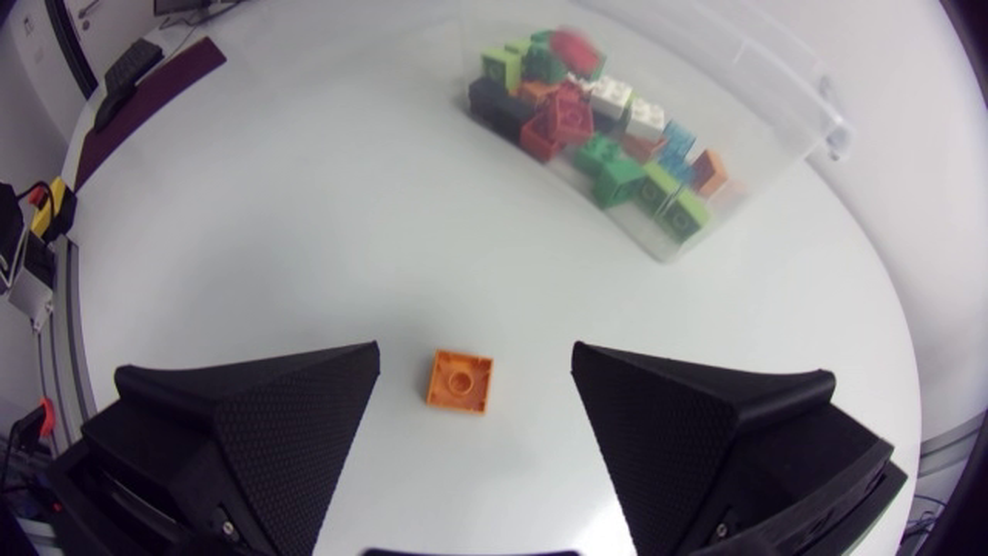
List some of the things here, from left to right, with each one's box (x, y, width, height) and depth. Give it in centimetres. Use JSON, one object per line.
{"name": "orange toy brick", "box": [426, 349, 66, 65], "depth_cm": 18.4}
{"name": "clear plastic container", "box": [462, 0, 389, 261], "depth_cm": 11.8}
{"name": "green toy brick", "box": [482, 48, 40, 43], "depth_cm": 23.3}
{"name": "orange toy brick", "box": [519, 80, 40, 27], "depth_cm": 22.8}
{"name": "orange toy brick", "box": [520, 113, 43, 49], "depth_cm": 26.7}
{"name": "green toy brick", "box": [523, 42, 45, 43], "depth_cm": 20.4}
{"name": "red toy brick", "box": [548, 96, 45, 49], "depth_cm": 22.4}
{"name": "red toy brick", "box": [550, 29, 51, 47], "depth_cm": 17.7}
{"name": "green toy brick", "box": [574, 133, 48, 45], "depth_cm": 22.3}
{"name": "white toy brick", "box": [590, 76, 43, 43], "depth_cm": 18.5}
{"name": "green toy brick", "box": [593, 159, 54, 49], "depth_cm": 22.9}
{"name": "orange toy brick", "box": [622, 134, 45, 30], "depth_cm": 19.5}
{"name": "white toy brick", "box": [625, 99, 40, 43], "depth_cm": 17.6}
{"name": "green toy brick", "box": [638, 162, 44, 53], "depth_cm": 20.2}
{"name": "green toy brick", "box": [656, 188, 54, 54], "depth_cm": 19.9}
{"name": "blue toy brick", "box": [662, 120, 34, 38], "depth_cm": 16.7}
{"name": "orange toy brick", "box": [693, 150, 34, 48], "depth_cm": 16.4}

